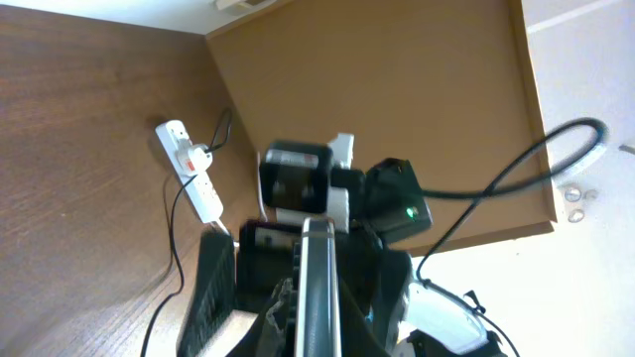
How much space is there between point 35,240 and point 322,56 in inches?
29.48

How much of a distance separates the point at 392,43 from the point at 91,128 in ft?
2.353

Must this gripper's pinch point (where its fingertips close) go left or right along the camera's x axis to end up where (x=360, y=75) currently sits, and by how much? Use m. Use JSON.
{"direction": "right", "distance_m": 0.119}

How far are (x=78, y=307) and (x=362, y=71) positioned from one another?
791 millimetres

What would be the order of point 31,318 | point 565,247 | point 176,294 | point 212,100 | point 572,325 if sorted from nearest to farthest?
point 31,318 → point 176,294 → point 212,100 → point 565,247 → point 572,325

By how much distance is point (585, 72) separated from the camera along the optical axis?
2.108 metres

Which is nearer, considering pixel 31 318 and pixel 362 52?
pixel 31 318

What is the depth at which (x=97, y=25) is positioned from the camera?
524mm

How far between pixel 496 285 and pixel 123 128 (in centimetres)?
335.1

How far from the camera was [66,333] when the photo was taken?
0.344 m

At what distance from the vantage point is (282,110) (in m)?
0.953

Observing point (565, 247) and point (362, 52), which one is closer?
point (362, 52)

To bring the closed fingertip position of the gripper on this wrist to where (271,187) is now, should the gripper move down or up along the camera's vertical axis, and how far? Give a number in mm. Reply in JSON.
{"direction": "up", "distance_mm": 28}

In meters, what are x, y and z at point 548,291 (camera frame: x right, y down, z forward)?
(2.124, 1.033, 2.943)

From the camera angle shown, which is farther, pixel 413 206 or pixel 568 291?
pixel 568 291

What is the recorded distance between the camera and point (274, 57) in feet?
2.968

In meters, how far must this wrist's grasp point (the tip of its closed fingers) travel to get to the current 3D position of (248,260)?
0.149

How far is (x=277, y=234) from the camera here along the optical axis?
0.756 feet

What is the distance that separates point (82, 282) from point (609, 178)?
341.9 centimetres

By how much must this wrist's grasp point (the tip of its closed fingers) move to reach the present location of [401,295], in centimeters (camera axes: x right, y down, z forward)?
(5.1, 3.5, 9.6)

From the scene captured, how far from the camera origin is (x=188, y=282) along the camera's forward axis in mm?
547

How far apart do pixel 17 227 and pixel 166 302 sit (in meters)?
0.224

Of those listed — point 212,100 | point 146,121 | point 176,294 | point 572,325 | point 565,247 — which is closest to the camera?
point 176,294

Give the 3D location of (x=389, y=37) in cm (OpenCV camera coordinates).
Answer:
(18.9, -37.6, 85.1)

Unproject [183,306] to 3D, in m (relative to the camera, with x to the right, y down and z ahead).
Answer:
(-0.219, 0.207, 0.519)

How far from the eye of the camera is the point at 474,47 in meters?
0.835

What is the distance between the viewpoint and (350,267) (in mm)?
212
